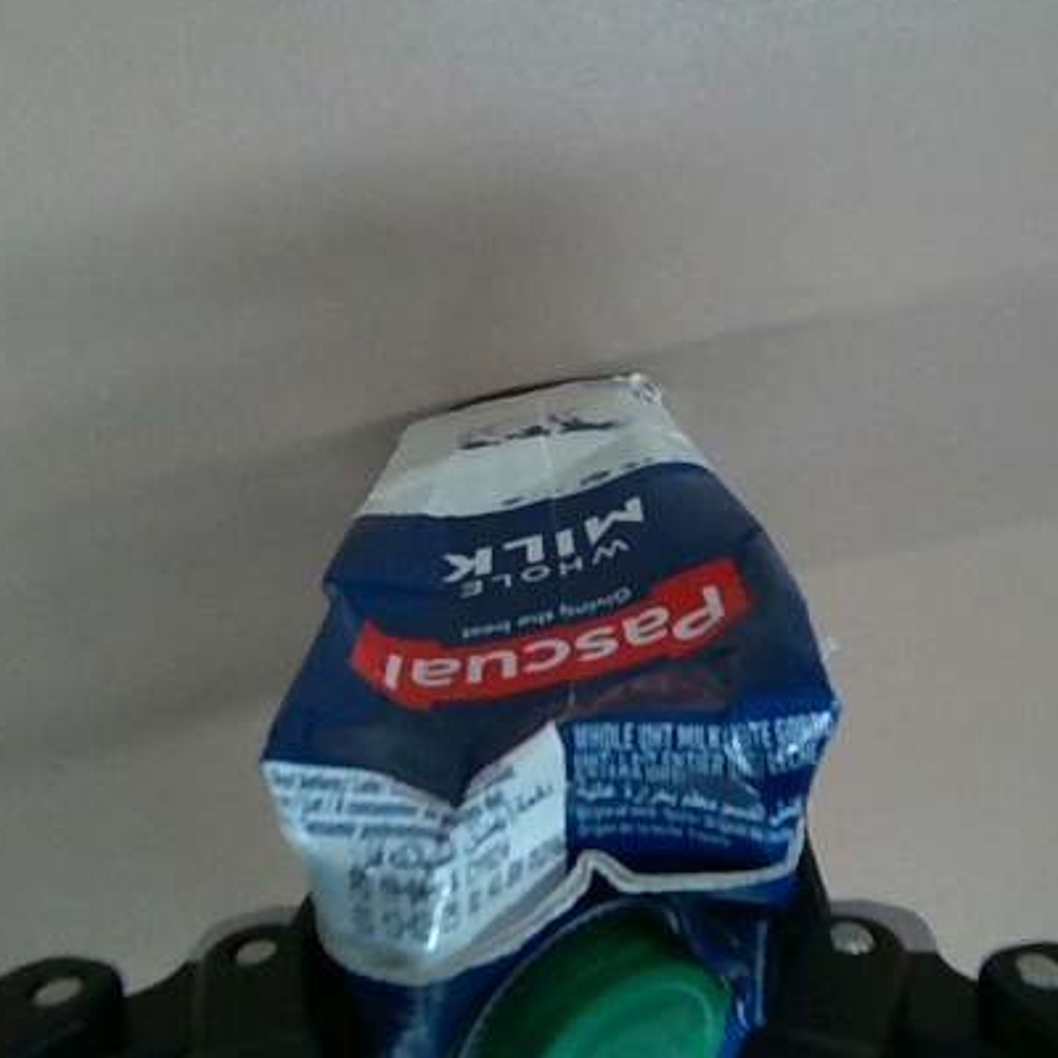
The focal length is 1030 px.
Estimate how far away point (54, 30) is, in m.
0.25
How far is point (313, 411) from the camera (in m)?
0.29
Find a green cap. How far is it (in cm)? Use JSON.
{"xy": [614, 1011], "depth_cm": 11.4}
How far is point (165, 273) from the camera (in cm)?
27.4
